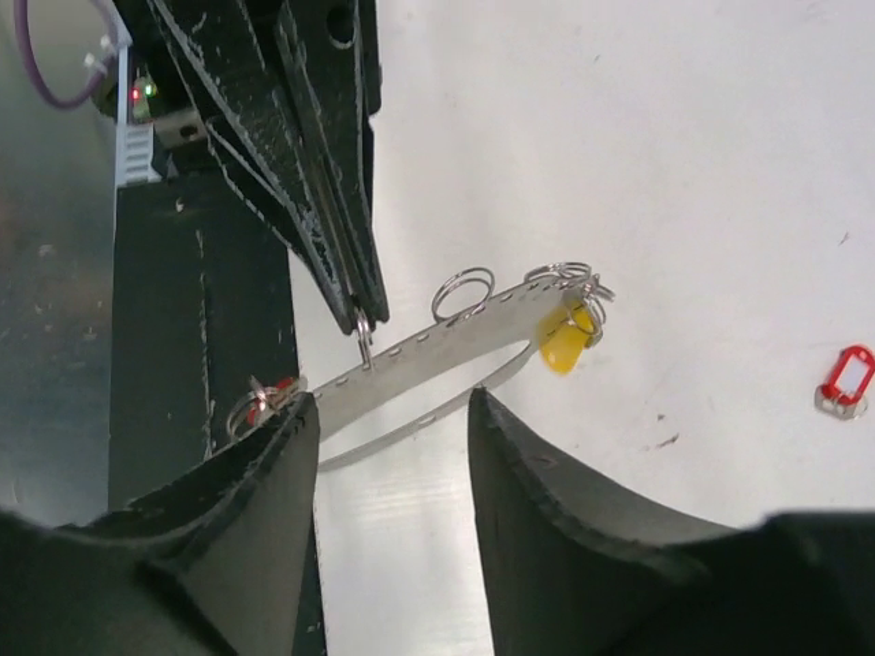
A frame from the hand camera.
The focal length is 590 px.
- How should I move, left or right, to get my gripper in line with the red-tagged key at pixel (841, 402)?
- right
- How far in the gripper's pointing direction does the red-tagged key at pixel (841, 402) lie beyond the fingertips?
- 126 mm
